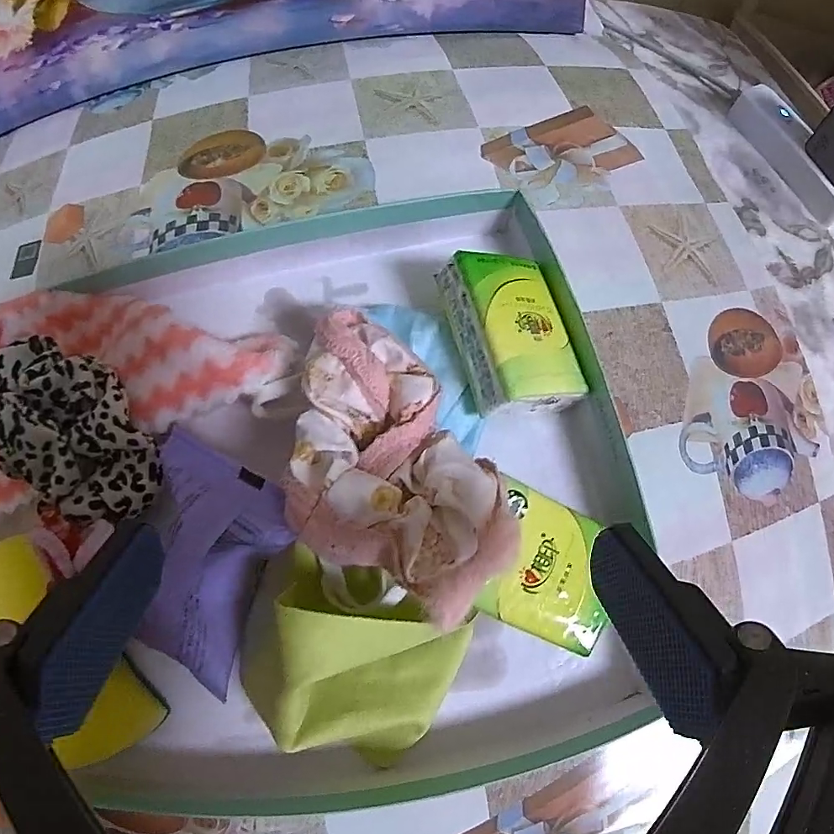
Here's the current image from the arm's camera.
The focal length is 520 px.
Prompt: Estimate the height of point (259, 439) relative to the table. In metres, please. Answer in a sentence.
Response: It's 0.020 m up.

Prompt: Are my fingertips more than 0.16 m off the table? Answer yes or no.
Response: no

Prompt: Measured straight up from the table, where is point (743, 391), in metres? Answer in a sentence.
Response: It's 0.000 m up.

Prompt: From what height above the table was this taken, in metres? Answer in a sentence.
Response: The camera is at 0.206 m.

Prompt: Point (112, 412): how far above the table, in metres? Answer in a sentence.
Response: Its height is 0.045 m.

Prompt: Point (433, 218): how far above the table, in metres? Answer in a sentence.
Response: It's 0.018 m up.

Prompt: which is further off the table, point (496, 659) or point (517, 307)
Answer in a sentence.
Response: It's point (517, 307).

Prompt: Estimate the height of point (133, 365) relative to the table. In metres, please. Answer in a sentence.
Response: Its height is 0.035 m.

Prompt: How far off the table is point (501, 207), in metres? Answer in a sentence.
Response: Its height is 0.019 m.

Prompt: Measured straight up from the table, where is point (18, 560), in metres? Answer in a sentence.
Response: Its height is 0.035 m.

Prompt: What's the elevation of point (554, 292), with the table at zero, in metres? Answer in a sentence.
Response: Its height is 0.022 m.

